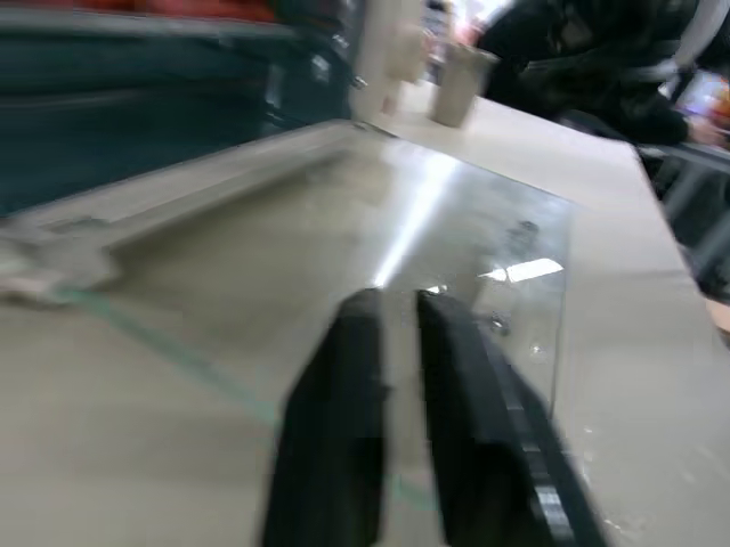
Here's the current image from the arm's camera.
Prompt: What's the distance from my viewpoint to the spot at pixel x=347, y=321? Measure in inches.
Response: approx. 3.1 in

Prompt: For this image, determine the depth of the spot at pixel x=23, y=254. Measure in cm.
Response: approx. 14.4 cm

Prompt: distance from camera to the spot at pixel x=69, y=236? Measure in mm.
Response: approx. 153 mm

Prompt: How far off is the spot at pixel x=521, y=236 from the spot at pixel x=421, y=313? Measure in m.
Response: approx. 0.229 m

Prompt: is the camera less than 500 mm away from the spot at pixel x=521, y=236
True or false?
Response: true

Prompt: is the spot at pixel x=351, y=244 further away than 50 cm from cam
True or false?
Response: false

